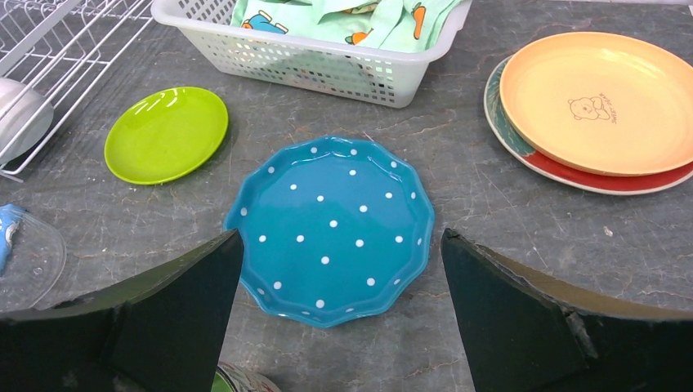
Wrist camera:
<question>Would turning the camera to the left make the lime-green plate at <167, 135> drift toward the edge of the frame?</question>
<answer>no</answer>
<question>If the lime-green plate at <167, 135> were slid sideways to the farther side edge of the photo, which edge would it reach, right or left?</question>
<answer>right</answer>
